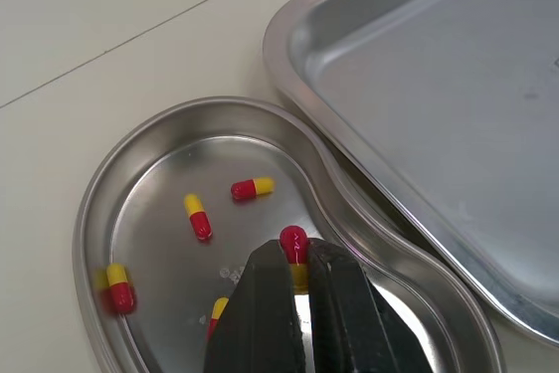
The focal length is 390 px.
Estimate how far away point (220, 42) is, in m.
0.23
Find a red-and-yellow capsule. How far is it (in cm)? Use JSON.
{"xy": [122, 293], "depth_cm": 15.5}
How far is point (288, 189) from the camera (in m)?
0.18
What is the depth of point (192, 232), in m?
0.17
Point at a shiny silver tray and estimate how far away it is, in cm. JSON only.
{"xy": [206, 144], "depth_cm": 19.1}
